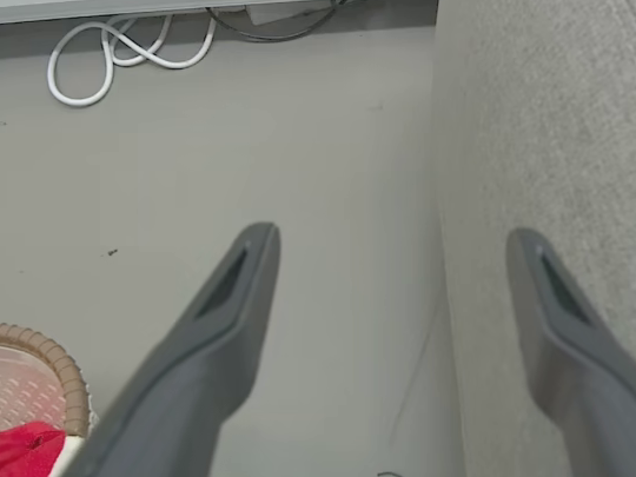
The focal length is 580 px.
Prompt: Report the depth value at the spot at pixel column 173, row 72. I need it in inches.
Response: ~27.7 inches

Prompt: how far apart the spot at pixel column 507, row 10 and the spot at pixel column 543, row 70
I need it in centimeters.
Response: ~4.8 centimeters

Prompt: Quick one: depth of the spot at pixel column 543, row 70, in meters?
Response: ~0.182 meters

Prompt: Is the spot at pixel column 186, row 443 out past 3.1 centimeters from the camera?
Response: yes

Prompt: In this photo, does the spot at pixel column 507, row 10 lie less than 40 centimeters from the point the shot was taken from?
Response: yes

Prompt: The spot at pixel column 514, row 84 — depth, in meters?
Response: ~0.200 meters

